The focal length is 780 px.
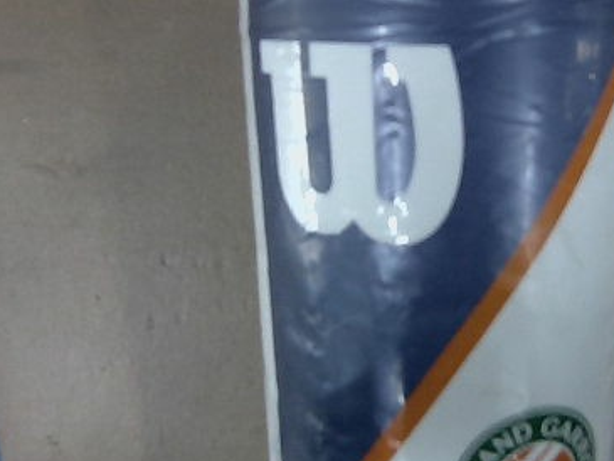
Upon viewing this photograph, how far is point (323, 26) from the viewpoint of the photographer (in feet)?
0.391

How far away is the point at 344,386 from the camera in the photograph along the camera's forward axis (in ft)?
0.434

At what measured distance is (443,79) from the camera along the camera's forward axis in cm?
11.4

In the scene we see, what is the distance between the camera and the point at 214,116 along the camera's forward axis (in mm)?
192

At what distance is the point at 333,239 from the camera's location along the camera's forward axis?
12.7cm

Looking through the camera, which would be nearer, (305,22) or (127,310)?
(305,22)

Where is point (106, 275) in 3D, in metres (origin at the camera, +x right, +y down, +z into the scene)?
(-0.051, 0.011, 0.207)

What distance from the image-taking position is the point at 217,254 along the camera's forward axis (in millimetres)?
202

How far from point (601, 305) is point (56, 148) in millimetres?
137

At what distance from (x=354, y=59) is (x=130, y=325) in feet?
0.387

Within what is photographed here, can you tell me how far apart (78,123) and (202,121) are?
0.100 feet

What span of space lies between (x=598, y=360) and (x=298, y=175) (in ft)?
0.196

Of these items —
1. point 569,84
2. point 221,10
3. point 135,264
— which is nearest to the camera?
point 569,84

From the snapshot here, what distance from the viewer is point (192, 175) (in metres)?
0.197

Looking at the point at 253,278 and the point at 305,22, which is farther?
the point at 253,278

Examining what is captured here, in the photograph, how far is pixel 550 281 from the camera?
0.396ft

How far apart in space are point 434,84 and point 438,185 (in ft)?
0.050

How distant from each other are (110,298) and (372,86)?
117 millimetres

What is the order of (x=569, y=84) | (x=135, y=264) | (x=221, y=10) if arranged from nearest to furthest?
(x=569, y=84), (x=221, y=10), (x=135, y=264)

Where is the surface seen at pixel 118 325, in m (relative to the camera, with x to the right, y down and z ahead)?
(-0.049, 0.025, 0.211)

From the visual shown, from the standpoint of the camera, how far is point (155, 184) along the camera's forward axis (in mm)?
199

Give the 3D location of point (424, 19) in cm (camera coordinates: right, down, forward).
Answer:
(1.7, -3.1, 11.3)

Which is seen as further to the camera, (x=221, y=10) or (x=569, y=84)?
(x=221, y=10)
